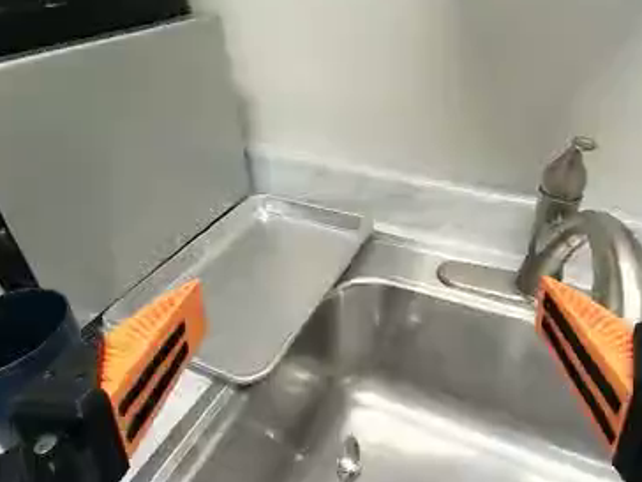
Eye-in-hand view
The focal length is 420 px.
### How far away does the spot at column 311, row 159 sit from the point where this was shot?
69.1 cm from the camera.

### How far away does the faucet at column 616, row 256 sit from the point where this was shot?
28.9 cm from the camera.

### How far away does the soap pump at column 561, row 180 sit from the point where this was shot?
41.9 cm from the camera.

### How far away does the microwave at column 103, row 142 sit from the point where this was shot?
47.7 cm from the camera.

